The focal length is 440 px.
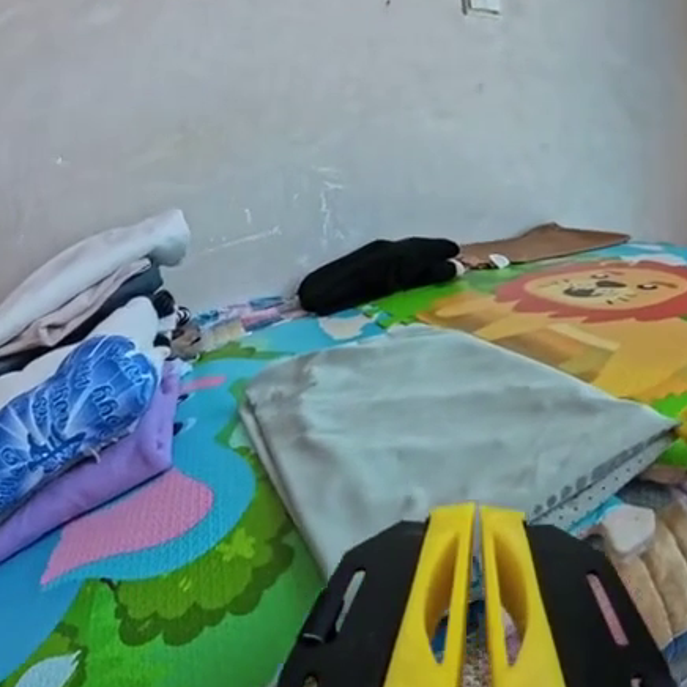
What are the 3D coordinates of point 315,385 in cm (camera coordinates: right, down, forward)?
(-3.1, 4.4, 50.0)

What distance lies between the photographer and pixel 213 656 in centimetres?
23.0

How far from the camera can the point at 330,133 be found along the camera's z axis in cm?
125.5

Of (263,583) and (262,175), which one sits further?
(262,175)

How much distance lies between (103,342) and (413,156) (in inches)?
43.77

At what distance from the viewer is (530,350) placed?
0.512m

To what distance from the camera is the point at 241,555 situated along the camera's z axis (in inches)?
12.16

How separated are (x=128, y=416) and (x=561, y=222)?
5.159 ft

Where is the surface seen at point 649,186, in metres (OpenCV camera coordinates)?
(1.195, -0.769, 1.587)

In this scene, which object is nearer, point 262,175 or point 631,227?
point 262,175

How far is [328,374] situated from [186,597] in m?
0.290

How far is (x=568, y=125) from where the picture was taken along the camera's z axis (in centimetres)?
142.4

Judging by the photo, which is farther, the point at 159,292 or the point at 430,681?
the point at 159,292

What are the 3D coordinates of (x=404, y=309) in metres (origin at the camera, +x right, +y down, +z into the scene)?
(0.109, -0.064, 0.841)

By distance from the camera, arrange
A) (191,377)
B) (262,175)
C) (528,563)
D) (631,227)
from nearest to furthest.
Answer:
(528,563)
(191,377)
(262,175)
(631,227)

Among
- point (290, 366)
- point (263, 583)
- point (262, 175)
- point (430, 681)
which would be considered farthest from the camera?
point (262, 175)

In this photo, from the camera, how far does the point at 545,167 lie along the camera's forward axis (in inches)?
57.30

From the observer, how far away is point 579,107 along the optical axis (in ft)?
4.643

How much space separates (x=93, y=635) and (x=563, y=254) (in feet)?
3.950

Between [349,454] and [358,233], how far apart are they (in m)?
1.085

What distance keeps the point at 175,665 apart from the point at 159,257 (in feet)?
2.460

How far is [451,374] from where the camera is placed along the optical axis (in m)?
0.451

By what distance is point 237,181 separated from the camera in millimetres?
1222
